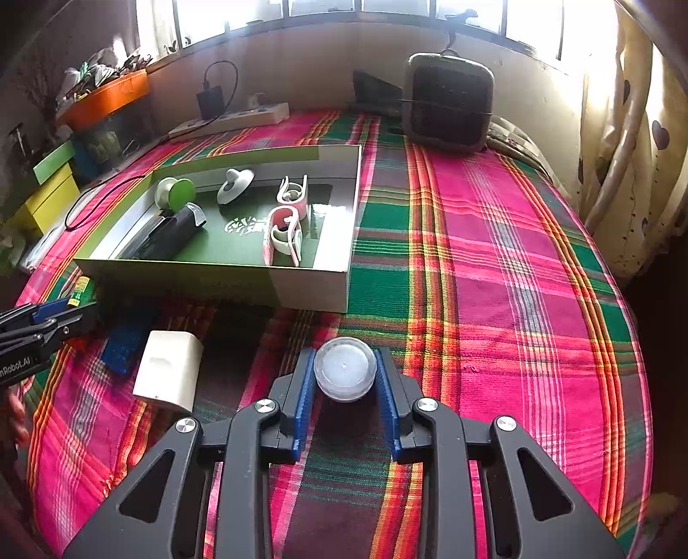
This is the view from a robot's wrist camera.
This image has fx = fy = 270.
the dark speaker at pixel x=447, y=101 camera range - 24.6cm.
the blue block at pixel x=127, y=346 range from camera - 11.9cm.
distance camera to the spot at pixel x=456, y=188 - 23.2cm.
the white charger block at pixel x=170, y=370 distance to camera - 10.5cm.
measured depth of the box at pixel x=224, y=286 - 13.7cm.
